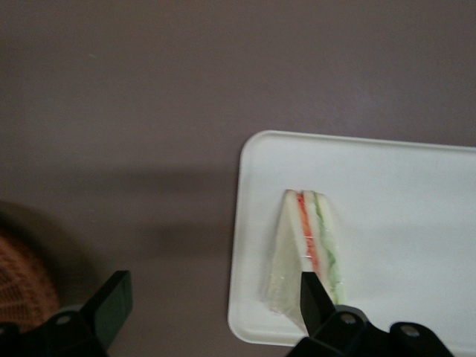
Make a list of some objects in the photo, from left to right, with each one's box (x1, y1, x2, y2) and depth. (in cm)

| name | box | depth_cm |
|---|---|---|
| brown wicker basket | [0, 229, 60, 332] | 30.8 |
| white tray | [228, 131, 476, 356] | 34.7 |
| wrapped sandwich | [266, 190, 344, 329] | 30.0 |

